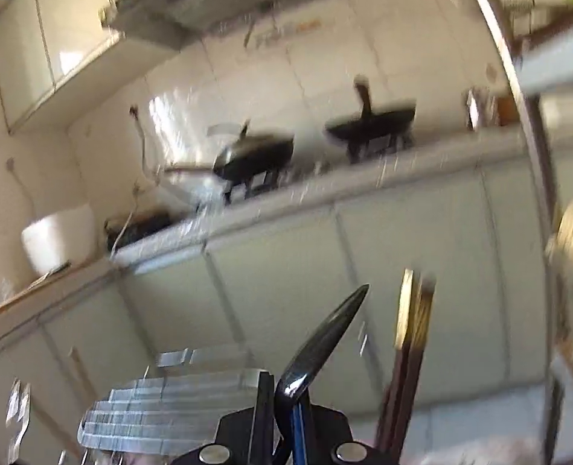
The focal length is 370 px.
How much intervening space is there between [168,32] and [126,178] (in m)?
0.758

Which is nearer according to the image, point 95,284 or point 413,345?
point 413,345

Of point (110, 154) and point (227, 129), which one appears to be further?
point (110, 154)

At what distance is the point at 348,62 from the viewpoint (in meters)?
1.372

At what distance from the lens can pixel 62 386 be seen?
0.841 metres

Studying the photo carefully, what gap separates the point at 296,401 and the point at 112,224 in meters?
1.425

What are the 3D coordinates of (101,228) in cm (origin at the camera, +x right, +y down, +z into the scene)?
(-80.2, -3.8, 148.1)

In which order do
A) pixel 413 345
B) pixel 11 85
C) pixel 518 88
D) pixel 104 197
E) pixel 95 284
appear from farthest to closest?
1. pixel 104 197
2. pixel 11 85
3. pixel 95 284
4. pixel 518 88
5. pixel 413 345

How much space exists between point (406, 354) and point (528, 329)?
965 millimetres

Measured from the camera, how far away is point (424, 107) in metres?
1.337

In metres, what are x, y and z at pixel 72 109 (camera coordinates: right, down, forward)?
(-1.052, -0.657, 1.578)

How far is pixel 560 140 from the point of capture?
0.744 metres

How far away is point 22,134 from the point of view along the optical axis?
147.1 cm

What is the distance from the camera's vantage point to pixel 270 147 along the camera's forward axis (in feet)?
3.997

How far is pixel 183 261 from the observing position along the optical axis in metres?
1.112

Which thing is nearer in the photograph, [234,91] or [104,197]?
[234,91]

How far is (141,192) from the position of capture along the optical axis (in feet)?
5.722

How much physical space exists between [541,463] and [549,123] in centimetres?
83.0

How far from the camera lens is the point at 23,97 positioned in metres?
1.326

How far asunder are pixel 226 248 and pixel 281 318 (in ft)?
0.857

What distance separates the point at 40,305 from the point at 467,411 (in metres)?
1.306

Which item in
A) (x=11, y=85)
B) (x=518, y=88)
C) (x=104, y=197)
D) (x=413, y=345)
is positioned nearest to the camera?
(x=413, y=345)

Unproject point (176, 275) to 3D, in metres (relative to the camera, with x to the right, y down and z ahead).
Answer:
(-0.348, 0.129, 1.132)
